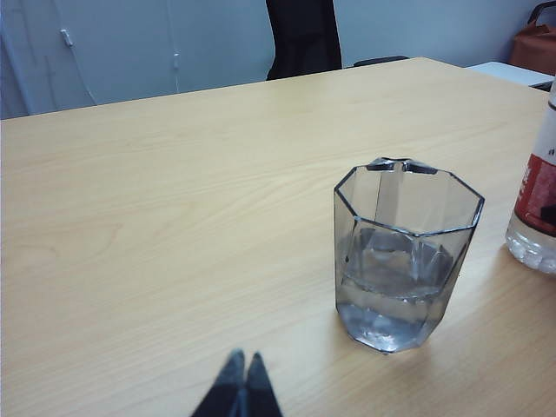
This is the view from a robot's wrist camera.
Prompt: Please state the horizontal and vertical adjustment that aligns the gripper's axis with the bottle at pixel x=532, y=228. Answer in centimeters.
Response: right 20 cm and down 9 cm

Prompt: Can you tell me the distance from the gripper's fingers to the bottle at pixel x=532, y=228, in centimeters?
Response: 30 cm

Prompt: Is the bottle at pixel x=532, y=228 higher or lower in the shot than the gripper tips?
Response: higher

